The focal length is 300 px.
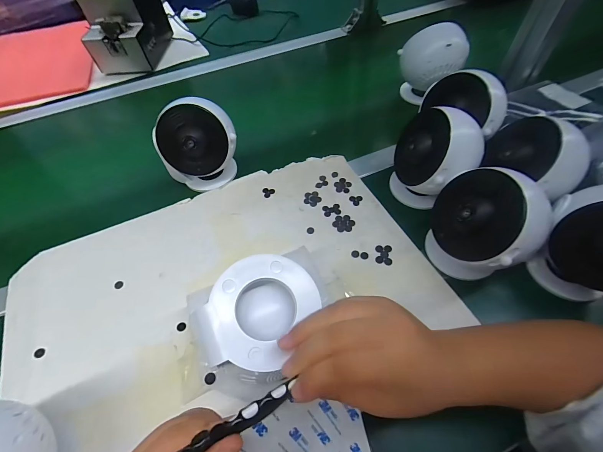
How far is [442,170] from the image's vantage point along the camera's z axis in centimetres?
34.3

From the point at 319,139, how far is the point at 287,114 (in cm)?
20.5

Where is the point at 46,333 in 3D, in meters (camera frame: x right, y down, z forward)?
(-0.297, 0.126, 0.344)

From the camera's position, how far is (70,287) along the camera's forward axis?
0.37 meters

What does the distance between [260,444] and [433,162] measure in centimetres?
32.8

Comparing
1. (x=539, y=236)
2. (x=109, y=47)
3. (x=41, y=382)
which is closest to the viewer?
(x=539, y=236)

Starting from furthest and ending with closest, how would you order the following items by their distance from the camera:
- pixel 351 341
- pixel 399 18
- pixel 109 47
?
pixel 399 18, pixel 109 47, pixel 351 341

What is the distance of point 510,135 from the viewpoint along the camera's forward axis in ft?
1.22

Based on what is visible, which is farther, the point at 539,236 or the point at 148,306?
the point at 148,306

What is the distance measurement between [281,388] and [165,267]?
0.885 feet

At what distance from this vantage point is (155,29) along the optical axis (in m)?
0.69

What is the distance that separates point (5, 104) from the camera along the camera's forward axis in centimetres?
61.6

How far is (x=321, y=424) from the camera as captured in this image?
21.9 cm

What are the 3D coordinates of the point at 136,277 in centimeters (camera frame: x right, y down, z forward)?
(-21.3, 6.7, 38.1)

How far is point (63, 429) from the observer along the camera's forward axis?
0.932 ft

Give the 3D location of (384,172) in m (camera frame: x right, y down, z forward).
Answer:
(0.127, -0.082, 0.454)

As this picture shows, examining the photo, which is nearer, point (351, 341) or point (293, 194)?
point (351, 341)

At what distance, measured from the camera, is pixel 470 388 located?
0.21 metres

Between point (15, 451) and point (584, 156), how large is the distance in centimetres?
58.8

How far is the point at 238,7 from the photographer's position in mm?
871

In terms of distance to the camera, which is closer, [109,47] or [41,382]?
[41,382]

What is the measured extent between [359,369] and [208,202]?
1.139 ft

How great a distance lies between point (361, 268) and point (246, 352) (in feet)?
0.67
